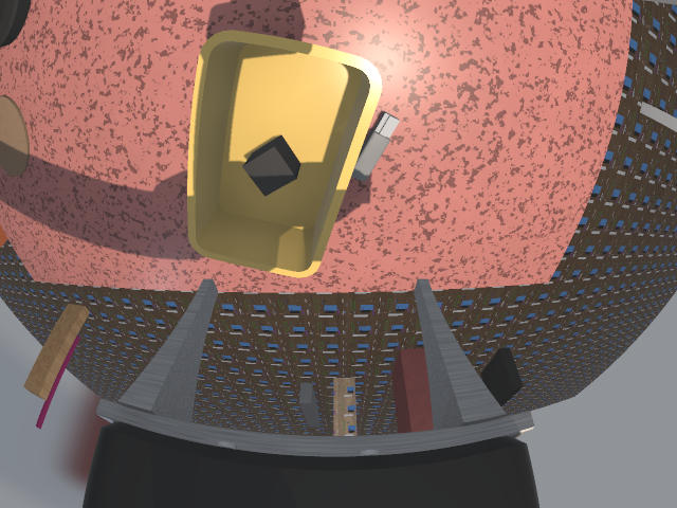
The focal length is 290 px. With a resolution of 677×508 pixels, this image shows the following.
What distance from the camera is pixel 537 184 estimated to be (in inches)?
8.52

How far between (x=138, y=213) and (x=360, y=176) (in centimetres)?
21.3

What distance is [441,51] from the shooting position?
0.506 feet

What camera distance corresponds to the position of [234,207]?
231 millimetres

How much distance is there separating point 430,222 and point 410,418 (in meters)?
1.803

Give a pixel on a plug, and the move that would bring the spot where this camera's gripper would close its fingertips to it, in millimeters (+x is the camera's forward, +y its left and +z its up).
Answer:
[374, 146], offset (76, -35, 87)

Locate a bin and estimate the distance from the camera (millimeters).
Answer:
(254, 115), 183 millimeters

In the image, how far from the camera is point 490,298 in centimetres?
171.3

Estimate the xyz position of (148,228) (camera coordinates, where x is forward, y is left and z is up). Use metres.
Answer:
(0.245, 0.189, 0.026)

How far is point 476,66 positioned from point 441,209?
12.2cm

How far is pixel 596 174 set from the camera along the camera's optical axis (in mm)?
203

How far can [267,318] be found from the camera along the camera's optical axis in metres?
1.800

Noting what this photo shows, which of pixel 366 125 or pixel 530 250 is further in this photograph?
pixel 530 250

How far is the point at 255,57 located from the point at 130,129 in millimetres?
123

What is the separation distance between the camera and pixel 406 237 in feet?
0.840

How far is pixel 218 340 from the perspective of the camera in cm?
199.5

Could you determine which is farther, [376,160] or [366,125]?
[376,160]

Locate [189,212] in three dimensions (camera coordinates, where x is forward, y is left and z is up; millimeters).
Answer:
(172, 97, 27)

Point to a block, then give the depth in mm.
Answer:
[272, 165], 180 mm
